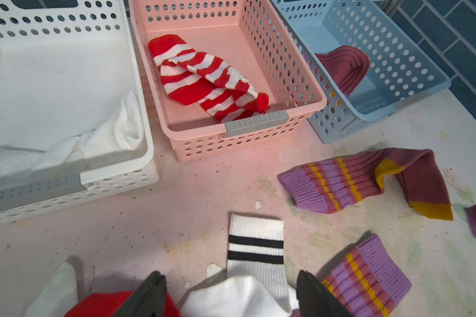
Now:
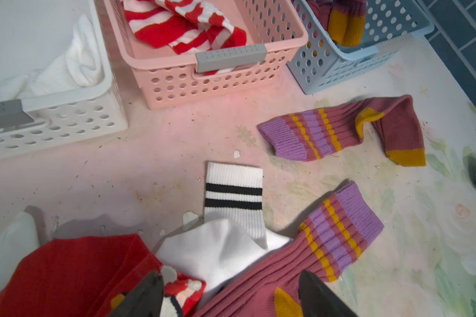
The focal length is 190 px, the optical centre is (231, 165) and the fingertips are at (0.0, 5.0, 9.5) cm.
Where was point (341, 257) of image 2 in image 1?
out of view
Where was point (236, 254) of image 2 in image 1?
[260, 315]
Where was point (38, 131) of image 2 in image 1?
[86, 191]
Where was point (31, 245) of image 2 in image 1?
[71, 295]
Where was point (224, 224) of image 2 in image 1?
[247, 282]
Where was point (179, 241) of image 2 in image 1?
[204, 296]
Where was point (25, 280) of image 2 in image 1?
out of view
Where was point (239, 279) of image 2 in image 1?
out of view
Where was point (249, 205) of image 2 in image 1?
[271, 259]
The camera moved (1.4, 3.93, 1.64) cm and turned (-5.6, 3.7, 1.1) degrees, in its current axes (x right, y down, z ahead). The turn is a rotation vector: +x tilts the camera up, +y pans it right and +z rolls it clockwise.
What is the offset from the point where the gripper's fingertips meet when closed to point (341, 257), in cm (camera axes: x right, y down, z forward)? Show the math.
Match in image 1: out of view, so can't triangulate
Depth by eye ≈ 23.4 cm
Right of the camera ≈ 13.6 cm
Down from the camera ≈ 10.6 cm
Offset = (right, down, depth) - fingertips = (13.6, 10.6, 23.4) - (0.0, 5.0, 9.5) = (13.6, 5.6, 13.9) cm
Between the fingers? no
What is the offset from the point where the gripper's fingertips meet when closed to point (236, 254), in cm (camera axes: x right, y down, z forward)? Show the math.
Match in image 1: (260, 315)
Lens distortion: small, but non-square pixels can throw off triangulation
Depth by eye ≈ 19.3 cm
Right of the camera ≈ 0.5 cm
Down from the camera ≈ 8.5 cm
Offset = (right, down, depth) - fingertips = (0.5, 8.5, 19.3) - (0.0, 5.0, 9.5) = (0.5, 3.5, 9.8) cm
Between the fingers? no
